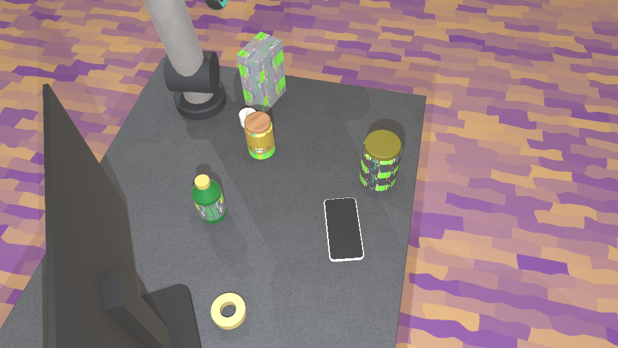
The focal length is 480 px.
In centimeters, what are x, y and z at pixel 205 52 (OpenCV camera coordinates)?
(-25.0, -29.3, 115.3)

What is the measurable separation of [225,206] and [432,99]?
168.2 centimetres

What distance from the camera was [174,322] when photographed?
3.026 feet

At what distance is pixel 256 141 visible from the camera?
3.589ft

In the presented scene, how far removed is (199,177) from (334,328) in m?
0.40

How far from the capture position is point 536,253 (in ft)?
6.40

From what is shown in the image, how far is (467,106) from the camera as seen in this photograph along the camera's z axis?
242.5 cm

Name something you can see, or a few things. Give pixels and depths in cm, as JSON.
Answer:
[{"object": "jar", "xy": [380, 159], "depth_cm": 100.1}, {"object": "box", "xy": [262, 71], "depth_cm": 113.6}]

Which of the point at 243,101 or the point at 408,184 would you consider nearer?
the point at 408,184

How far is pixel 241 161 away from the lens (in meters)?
1.16

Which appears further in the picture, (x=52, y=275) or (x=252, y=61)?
(x=252, y=61)

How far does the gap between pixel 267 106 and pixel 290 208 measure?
1.012 feet

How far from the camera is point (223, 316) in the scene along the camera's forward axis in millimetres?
917

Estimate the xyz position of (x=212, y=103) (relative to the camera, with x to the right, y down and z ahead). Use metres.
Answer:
(-0.247, -0.179, 1.220)

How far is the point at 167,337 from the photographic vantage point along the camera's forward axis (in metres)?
0.90

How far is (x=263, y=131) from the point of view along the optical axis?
3.531 ft

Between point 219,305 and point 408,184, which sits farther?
point 408,184

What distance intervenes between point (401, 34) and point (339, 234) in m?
2.02
